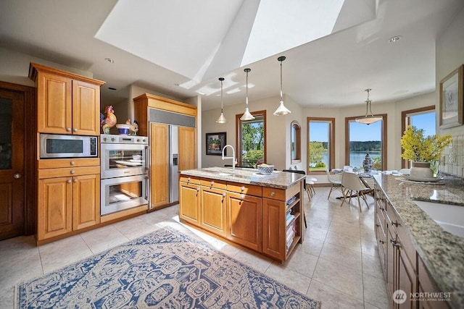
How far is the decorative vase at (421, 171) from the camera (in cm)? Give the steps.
Endpoints: (409, 174), (433, 173)
Physical size ≈ 24.5 cm
Size in pixels = √((433 - 409)² + (174 - 173)²) = 24 px
Focal length ≈ 170 px
Depth = focal length · physical size / size in pixels = 170 · 24.5 / 24 = 173.5 cm
